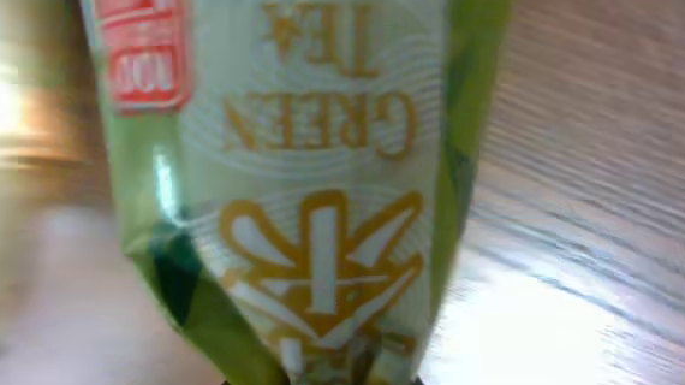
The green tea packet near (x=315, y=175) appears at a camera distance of 6.2 cm.
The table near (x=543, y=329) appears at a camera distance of 12.8 cm.
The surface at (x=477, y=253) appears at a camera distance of 12.3 cm.
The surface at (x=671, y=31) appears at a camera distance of 9.5 cm.
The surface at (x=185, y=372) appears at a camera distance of 16.8 cm.
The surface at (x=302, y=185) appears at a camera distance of 6.2 cm.
